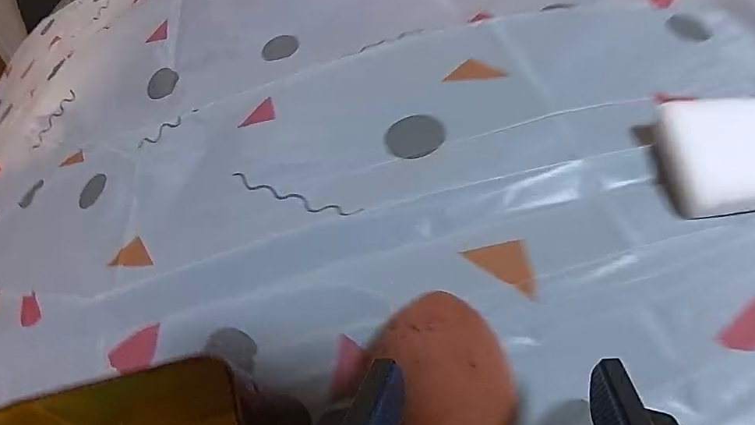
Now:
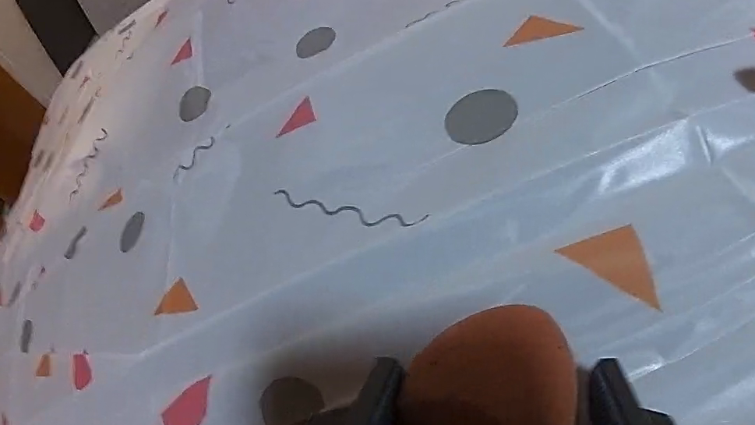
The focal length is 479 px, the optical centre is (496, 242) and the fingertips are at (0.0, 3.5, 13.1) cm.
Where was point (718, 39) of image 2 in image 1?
[622, 98]
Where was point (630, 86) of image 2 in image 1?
[541, 128]
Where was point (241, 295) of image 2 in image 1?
[193, 256]
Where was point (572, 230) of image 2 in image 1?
[474, 234]
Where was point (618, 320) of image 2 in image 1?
[502, 307]
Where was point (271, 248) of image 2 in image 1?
[224, 220]
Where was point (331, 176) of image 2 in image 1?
[283, 167]
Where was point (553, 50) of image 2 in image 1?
[482, 89]
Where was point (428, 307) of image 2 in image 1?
[352, 280]
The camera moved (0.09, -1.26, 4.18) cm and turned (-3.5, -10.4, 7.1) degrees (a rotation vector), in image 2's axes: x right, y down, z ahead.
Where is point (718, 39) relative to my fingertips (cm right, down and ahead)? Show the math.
In image 1: (622, 98)
Lens distortion: too large to triangulate
Estimated depth: about 18.3 cm
Right of the camera: about 9.9 cm
Down from the camera: about -9.0 cm
Offset = (right, down, depth) - fingertips = (9.9, -9.0, 18.3) - (0.0, 3.5, 13.1) = (9.9, -12.5, 5.2) cm
Would closing now pinch that exact spot? no
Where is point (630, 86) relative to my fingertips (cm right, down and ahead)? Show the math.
In image 1: (541, 128)
Lens distortion: too large to triangulate
Estimated depth: about 18.0 cm
Right of the camera: about 5.4 cm
Down from the camera: about -6.2 cm
Offset = (right, down, depth) - fingertips = (5.4, -6.2, 18.0) - (0.0, 3.5, 13.1) = (5.4, -9.7, 4.9) cm
Would closing now pinch that exact spot? no
